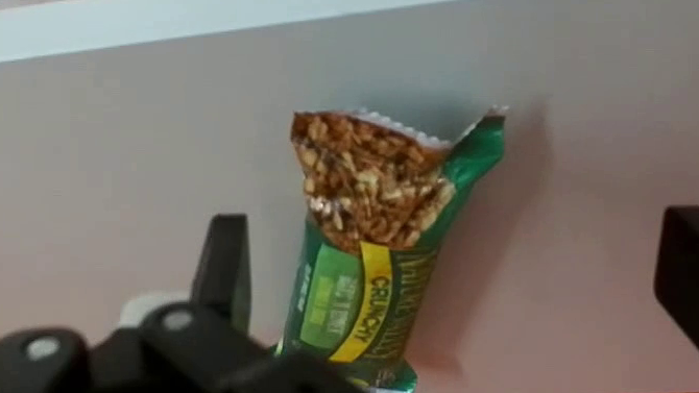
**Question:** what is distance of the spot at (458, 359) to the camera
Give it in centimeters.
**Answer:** approximately 28.6 cm

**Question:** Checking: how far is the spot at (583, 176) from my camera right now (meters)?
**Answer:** approximately 0.216 m

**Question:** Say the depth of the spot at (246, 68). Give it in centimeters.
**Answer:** approximately 19.2 cm

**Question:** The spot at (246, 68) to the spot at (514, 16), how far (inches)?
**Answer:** approximately 2.6 in

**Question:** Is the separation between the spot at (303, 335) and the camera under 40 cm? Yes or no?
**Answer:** yes

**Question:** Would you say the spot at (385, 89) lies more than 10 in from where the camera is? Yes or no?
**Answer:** no

